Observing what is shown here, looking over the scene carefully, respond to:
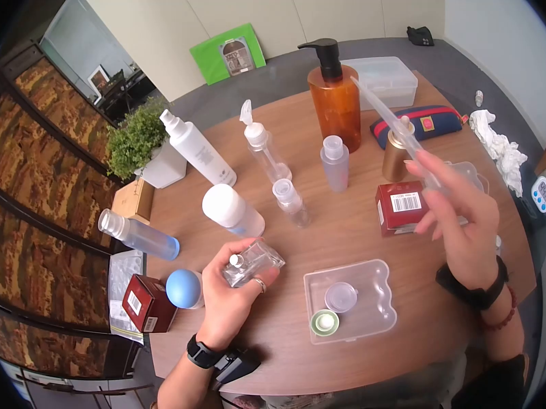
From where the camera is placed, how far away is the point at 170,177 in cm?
43.9

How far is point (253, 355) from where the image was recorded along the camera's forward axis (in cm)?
23.1

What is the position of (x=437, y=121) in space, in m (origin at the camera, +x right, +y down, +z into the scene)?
(0.285, -0.145, 0.260)

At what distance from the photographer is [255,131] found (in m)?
0.246

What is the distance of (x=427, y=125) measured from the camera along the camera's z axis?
26.6cm

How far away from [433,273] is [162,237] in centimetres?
43.8

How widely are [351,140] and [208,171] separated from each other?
240 millimetres

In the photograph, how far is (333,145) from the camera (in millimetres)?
232

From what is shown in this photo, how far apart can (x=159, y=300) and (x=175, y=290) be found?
0.087 metres

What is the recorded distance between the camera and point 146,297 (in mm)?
265

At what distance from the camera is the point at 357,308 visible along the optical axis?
0.234m

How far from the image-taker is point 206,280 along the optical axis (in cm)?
24.3

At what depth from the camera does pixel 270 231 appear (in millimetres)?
322

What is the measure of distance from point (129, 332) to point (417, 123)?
2.354 ft

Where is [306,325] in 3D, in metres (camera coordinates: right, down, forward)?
(0.043, 0.160, 0.241)

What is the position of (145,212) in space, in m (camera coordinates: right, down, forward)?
(-0.300, 0.018, 0.427)
